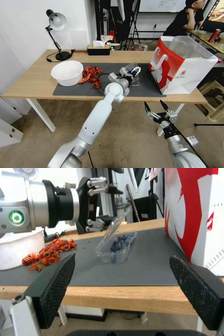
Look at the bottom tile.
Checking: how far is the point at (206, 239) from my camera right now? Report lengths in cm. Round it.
roughly 18 cm
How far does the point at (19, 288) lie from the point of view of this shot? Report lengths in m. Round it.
roughly 0.32 m
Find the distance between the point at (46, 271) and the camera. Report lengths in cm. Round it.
roughly 9 cm
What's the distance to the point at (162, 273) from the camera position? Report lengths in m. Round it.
roughly 0.24 m
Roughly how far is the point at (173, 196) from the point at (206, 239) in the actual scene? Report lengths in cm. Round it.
roughly 14 cm
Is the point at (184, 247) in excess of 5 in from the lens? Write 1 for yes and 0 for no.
1
